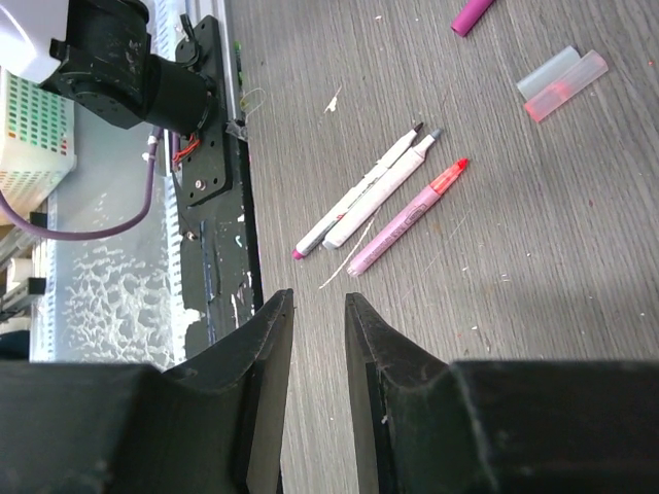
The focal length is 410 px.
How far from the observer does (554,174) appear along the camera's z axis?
213 mm

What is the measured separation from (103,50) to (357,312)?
308mm

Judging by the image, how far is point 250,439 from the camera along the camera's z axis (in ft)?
0.220

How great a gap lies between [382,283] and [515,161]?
0.361 ft

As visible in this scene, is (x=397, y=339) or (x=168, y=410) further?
(x=397, y=339)

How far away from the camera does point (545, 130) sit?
21.8 centimetres

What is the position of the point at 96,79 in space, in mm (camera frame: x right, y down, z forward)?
(-174, -132, 306)

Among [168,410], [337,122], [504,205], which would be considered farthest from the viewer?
[337,122]

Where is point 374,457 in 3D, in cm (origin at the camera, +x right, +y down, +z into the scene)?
(0.8, 3.4, 6.6)

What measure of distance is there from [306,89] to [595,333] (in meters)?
0.269

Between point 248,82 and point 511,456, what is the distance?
0.407m

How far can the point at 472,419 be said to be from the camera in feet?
0.107

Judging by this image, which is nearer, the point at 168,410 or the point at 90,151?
the point at 168,410

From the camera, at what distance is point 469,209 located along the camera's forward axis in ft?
0.789

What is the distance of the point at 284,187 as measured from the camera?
34.1cm

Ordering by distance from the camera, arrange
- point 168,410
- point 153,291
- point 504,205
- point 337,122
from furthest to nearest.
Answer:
point 153,291 > point 337,122 > point 504,205 > point 168,410

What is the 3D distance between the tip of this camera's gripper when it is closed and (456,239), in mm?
127

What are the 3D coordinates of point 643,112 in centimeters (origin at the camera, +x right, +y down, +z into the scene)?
(15.3, -6.7, 19.2)

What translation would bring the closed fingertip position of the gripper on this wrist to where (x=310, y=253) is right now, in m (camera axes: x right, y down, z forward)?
(-0.008, -0.016, 0.167)

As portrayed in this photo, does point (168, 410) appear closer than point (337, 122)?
Yes

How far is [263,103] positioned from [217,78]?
0.070m

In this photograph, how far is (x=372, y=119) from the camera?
0.291m

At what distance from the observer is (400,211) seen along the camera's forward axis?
27.0 cm

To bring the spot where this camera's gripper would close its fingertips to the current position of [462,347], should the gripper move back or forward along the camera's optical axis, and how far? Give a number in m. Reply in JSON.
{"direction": "forward", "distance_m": 0.086}

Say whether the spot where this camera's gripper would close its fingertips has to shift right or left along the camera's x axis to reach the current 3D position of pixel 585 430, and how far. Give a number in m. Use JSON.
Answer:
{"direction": "right", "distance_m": 0.022}

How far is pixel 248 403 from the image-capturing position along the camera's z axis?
2.56 inches
